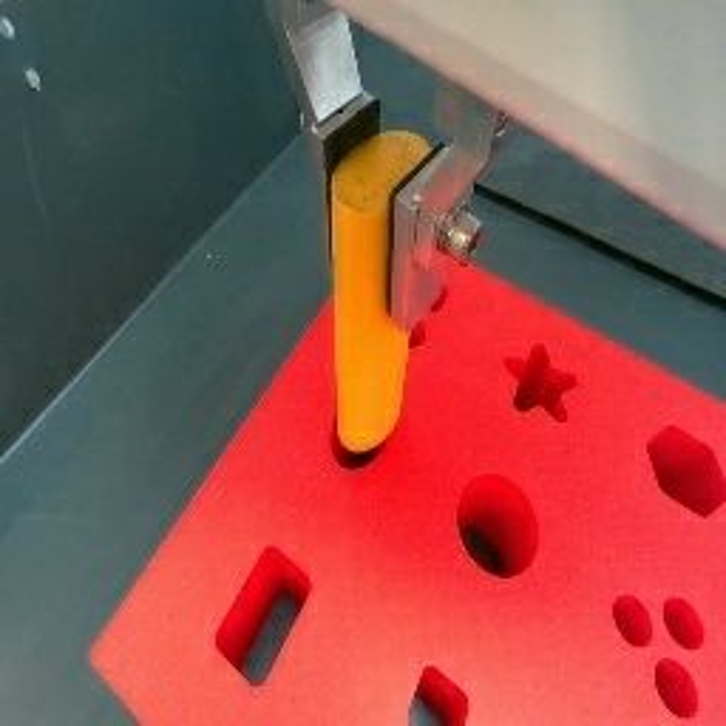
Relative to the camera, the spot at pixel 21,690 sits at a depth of 7.9 inches.
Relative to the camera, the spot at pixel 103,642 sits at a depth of 6.5 inches.
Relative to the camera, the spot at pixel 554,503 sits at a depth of 7.6 inches.
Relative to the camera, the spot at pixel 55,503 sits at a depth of 9.5 inches.
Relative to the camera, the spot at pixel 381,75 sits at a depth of 15.3 inches.
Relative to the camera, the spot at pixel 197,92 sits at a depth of 12.4 inches.
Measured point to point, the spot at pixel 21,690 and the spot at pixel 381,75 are 15.6 inches apart.
